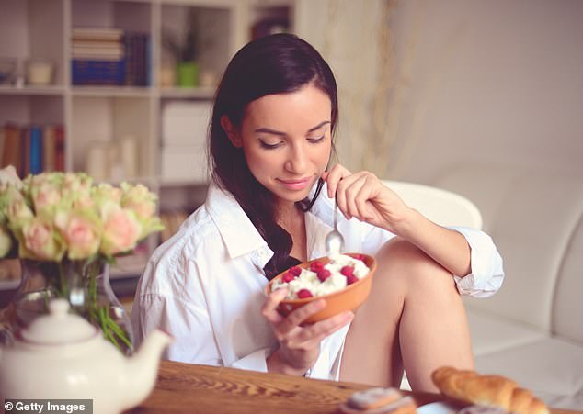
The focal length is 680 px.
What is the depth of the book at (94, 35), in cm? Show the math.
Edges: (71, 33), (123, 34)
True span ~ 24.8 cm
Span in pixels = sqrt((123 - 71)**2 + (34 - 33)**2) = 52 px
Depth = focal length * true span / span in pixels = 680 * 24.8 / 52 = 324.3 cm
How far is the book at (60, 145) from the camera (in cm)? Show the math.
Edges: (59, 125), (60, 171)
True span ~ 21.7 cm
Span in pixels = sqrt((60 - 59)**2 + (171 - 125)**2) = 46 px
Depth = focal length * true span / span in pixels = 680 * 21.7 / 46 = 320.8 cm
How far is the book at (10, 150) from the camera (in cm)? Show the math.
Edges: (16, 125), (16, 170)
True span ~ 21.0 cm
Span in pixels = 170 - 125 = 45 px
Depth = focal length * true span / span in pixels = 680 * 21.0 / 45 = 317.3 cm
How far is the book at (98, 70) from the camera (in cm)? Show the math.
Edges: (71, 72), (125, 72)
True span ~ 26.2 cm
Span in pixels = 125 - 71 = 54 px
Depth = focal length * true span / span in pixels = 680 * 26.2 / 54 = 329.9 cm
